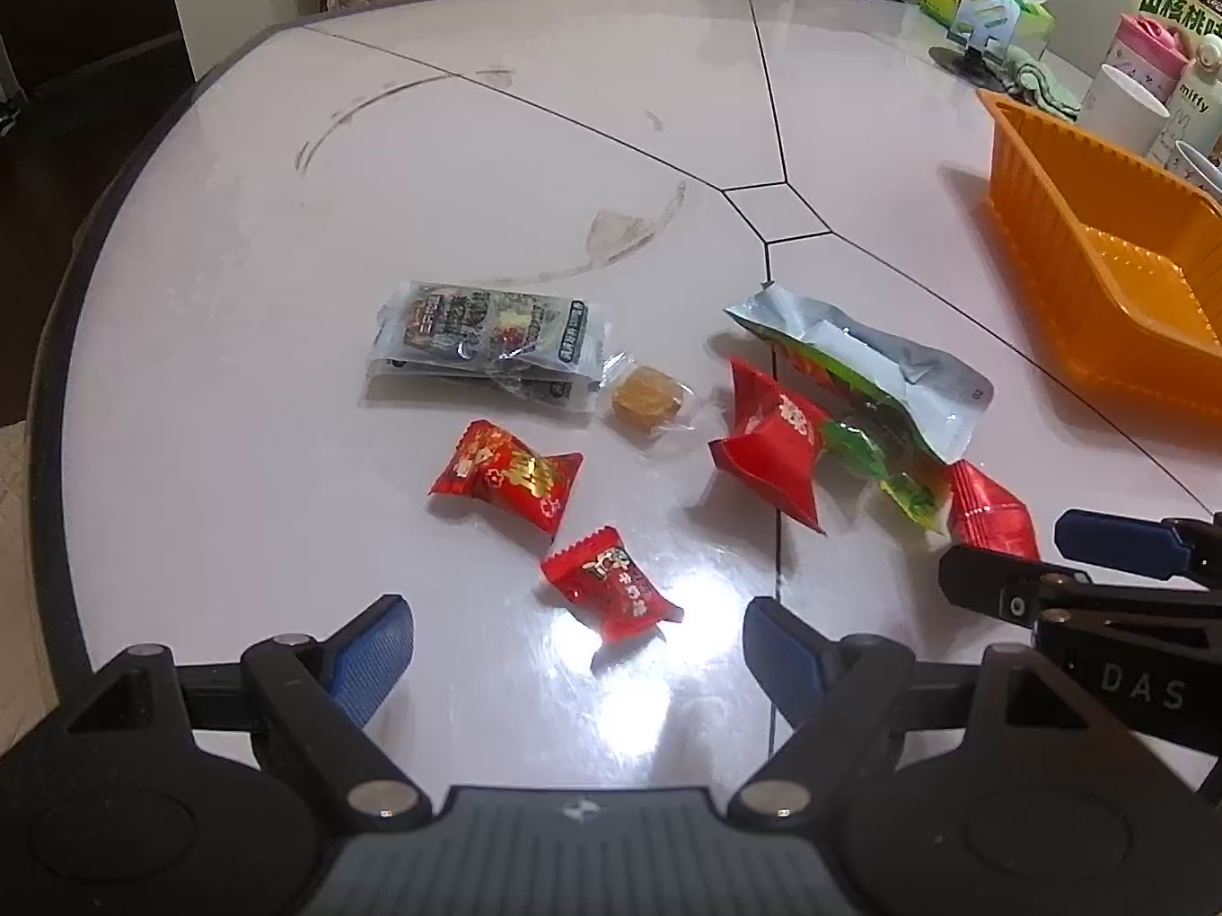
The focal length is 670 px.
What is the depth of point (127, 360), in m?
0.252
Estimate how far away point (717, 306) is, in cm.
28.8
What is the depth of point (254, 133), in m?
0.352
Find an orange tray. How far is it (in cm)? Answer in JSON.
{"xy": [1147, 295], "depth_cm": 34.3}
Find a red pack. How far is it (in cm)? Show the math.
Position in the image: (594, 574)
Endpoints: (574, 545), (644, 629)
Span in the image = √((644 - 574)² + (629 - 545)²) = 109 px
Real span ≈ 3.4 cm
Depth = focal length · real span / span in the image = 670 · 3.4 / 109 = 20.9 cm
